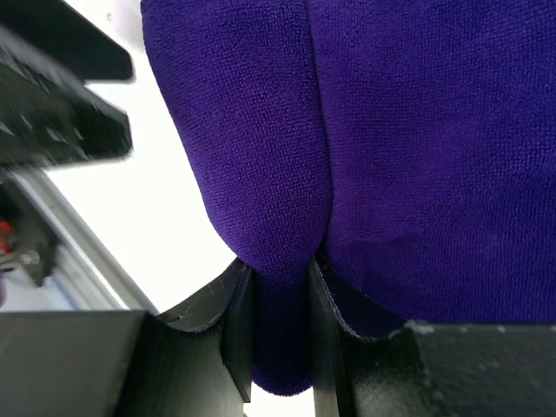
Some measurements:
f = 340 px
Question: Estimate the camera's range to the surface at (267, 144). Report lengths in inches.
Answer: 4.4

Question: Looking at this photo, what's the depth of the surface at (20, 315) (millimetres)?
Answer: 34

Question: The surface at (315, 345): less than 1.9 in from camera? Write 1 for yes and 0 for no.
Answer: 0

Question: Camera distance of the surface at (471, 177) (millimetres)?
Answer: 107

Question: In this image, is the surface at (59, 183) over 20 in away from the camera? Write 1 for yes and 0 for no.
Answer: 0

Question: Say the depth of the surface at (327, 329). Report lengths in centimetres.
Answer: 7.7

